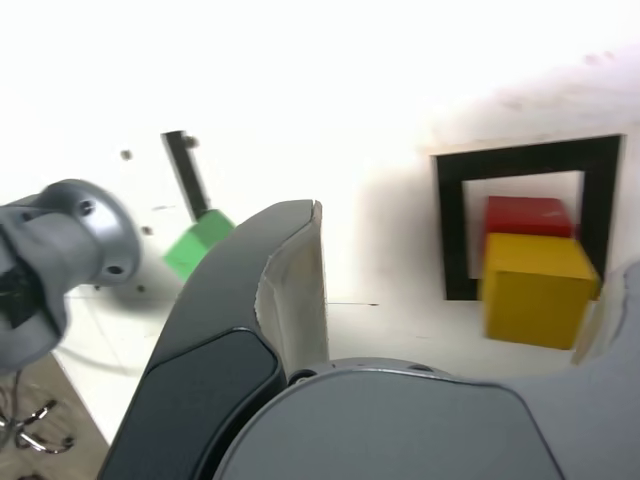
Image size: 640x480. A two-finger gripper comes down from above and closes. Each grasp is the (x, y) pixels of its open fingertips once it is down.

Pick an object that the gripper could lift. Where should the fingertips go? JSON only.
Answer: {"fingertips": [[462, 267], [598, 278]]}

